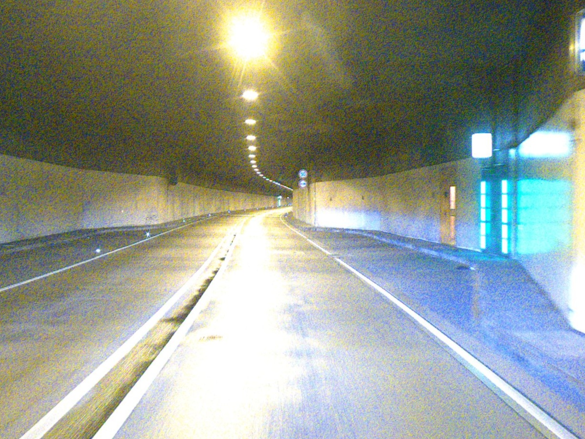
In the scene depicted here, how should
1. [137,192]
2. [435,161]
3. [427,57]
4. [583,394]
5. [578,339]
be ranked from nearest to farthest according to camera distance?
[583,394] < [578,339] < [427,57] < [435,161] < [137,192]

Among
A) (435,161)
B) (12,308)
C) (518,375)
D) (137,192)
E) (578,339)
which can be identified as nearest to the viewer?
(518,375)

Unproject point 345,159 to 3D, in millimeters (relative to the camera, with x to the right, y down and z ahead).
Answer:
(2965, -3189, 43111)

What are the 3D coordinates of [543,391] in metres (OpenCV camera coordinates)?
(2.08, 1.36, 6.39)

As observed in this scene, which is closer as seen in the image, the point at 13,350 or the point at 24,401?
the point at 24,401

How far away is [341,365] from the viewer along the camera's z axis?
7.37 m

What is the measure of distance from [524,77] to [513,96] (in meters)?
2.01

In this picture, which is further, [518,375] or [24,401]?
[518,375]

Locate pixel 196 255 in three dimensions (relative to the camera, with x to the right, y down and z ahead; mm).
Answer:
(-2682, 969, 21766)

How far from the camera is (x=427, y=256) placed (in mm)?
20513

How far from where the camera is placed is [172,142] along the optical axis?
50192mm

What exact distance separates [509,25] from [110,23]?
8081 mm

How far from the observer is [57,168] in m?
32.6

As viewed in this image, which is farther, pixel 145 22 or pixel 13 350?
pixel 145 22

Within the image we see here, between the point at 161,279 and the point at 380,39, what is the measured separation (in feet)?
22.3

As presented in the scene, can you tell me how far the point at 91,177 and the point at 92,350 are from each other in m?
31.4

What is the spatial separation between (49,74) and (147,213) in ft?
78.0

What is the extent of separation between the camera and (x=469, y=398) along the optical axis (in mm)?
6271

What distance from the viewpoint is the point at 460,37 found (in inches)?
646

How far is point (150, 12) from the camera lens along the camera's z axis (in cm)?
1468

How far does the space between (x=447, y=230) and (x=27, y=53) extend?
1388cm

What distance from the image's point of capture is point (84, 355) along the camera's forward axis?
312 inches

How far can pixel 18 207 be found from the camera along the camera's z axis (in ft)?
88.8
